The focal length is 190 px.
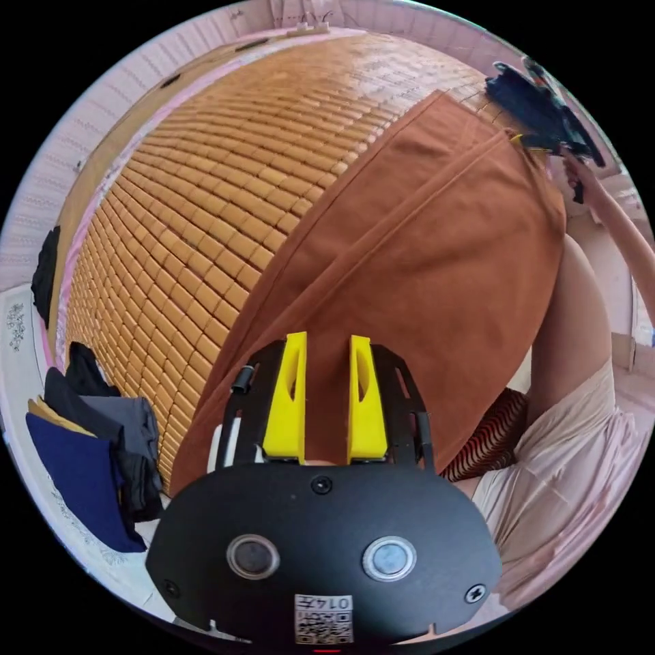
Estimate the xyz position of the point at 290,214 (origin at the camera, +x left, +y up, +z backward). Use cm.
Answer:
(5.9, 17.9, -25.2)

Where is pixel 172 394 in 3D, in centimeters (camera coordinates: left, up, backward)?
(29.7, -11.4, -28.1)

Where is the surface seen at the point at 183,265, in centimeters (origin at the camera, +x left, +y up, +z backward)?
(25.3, 11.9, -26.2)

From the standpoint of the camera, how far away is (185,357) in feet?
0.895

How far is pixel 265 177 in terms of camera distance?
0.815ft

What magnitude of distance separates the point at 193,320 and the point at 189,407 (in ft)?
0.527

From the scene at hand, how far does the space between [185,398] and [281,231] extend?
0.331 meters

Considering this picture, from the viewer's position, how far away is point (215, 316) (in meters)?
0.265

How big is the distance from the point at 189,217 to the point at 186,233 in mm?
31

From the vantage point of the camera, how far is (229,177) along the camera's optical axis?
9.75 inches

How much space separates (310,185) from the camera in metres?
0.248

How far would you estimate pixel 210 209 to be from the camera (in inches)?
9.99

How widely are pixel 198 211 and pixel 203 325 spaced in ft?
0.690

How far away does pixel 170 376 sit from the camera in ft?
0.917

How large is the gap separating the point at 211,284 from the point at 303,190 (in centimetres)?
20.7

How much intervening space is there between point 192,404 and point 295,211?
0.367m

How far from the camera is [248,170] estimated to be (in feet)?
0.810

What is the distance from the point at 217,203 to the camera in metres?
0.253
